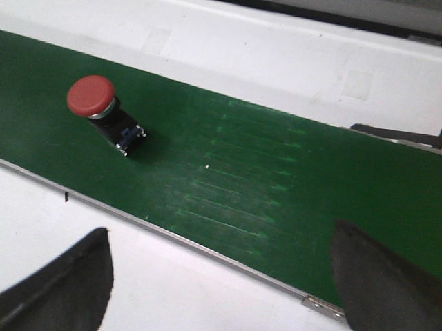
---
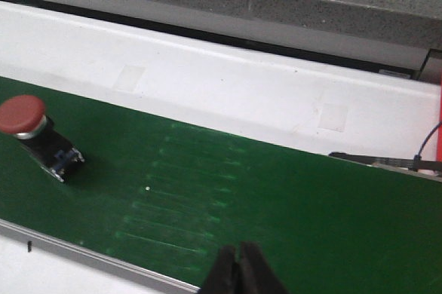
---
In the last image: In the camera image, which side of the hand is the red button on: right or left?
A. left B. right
A
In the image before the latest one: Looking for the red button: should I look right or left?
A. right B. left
B
